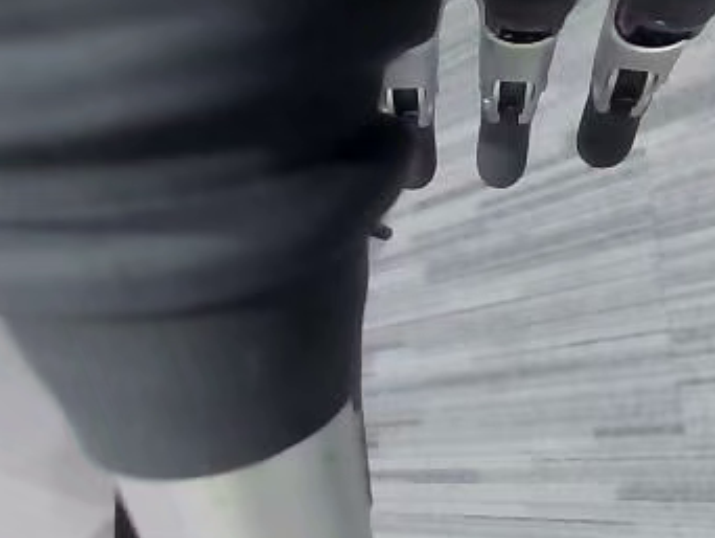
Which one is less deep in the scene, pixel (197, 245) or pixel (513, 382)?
Pixel (197, 245).

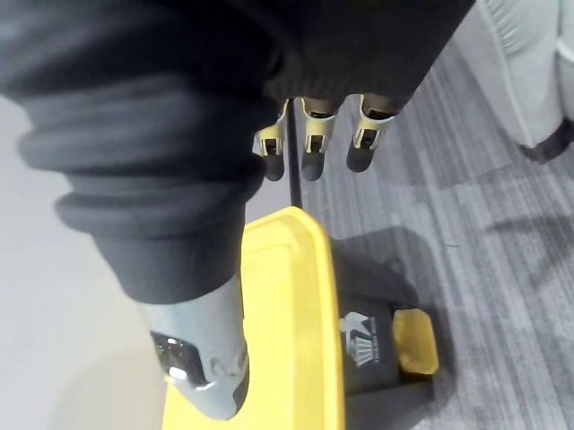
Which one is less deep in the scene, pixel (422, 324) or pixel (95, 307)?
Pixel (95, 307).

